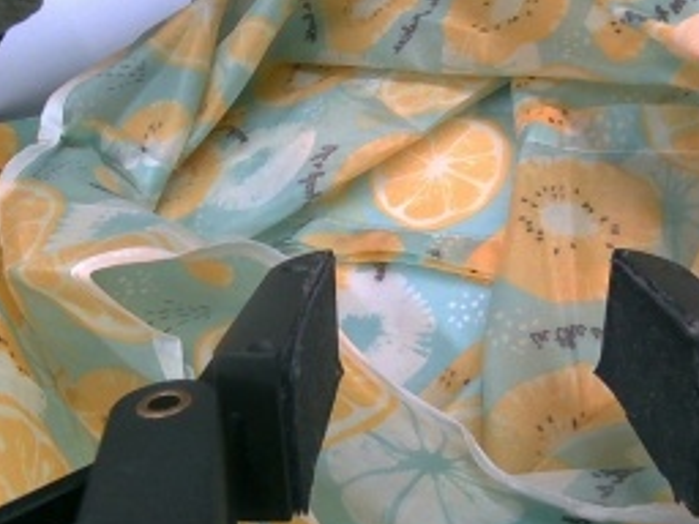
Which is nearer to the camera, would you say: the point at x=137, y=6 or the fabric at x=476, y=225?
The fabric at x=476, y=225
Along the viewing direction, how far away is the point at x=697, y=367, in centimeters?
7.1 centimeters
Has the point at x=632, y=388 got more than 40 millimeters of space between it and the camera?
Yep
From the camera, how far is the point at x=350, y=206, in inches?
7.8 inches
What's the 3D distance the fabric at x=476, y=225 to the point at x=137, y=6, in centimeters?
26.1 centimeters
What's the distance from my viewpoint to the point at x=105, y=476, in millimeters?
63 millimeters
